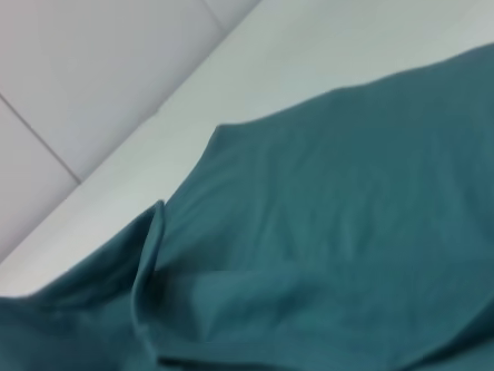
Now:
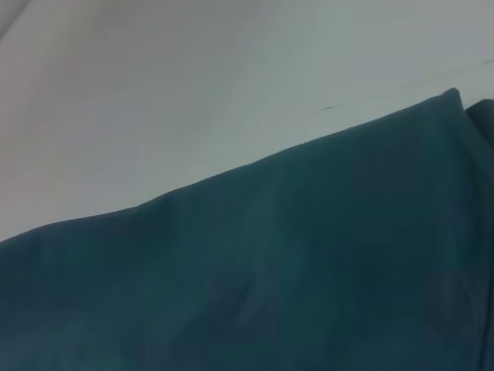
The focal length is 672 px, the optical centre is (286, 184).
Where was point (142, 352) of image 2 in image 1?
[413, 140]
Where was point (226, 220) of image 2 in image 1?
[490, 61]
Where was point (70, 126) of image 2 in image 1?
[347, 25]
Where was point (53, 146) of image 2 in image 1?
[332, 39]
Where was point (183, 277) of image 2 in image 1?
[449, 97]
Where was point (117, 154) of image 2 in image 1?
[390, 36]
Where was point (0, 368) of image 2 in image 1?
[292, 162]
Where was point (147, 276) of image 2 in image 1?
[417, 101]
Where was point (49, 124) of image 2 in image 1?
[327, 26]
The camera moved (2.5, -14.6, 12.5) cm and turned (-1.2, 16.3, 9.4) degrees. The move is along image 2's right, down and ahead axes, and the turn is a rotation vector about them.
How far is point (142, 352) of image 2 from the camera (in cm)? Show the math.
In image 1: (413, 140)
Lens distortion: small
Without the rotation = (413, 140) rotated by (1.2, -16.3, -9.4) degrees = (211, 122)
Shift in y = 122 - 352 = -230 px
Pixels from centre = 122 - 184 = -62 px
Depth = (focal length · move down - pixels from centre · move ahead) / shift = (672 · (-14.6) - (-62) · 12.5) / (-230) = (-9811.2 - (-775)) / (-230) = -9036.2 / (-230) = 39.3 cm
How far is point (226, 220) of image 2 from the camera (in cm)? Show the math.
In image 1: (490, 61)
Lens distortion: small
Without the rotation = (490, 61) rotated by (1.2, -16.3, -9.4) degrees = (271, 36)
Shift in y = 36 - 220 = -184 px
Pixels from centre = 36 - 184 = -148 px
Depth = (focal length · move down - pixels from centre · move ahead) / shift = (672 · (-14.6) - (-148) · 12.5) / (-184) = (-9811.2 - (-1850)) / (-184) = -7961.2 / (-184) = 43.3 cm
